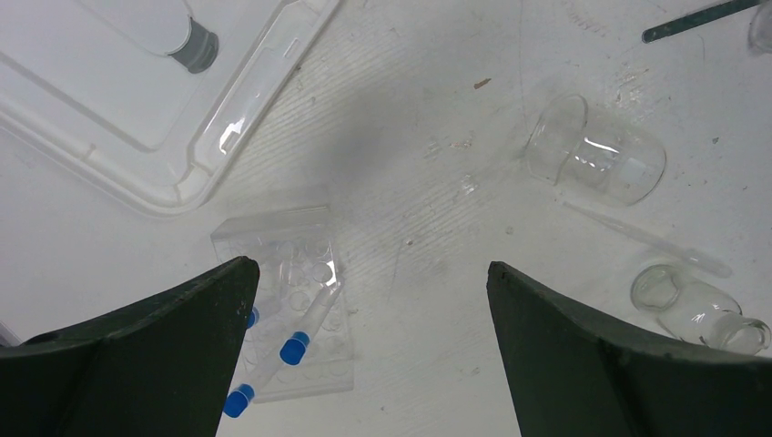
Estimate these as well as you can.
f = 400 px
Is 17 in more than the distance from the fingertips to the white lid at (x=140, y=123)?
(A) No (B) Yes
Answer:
(B) Yes
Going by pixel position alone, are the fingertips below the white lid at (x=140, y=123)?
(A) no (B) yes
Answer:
(B) yes
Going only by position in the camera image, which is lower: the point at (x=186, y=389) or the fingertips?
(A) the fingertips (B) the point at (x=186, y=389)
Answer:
(B) the point at (x=186, y=389)
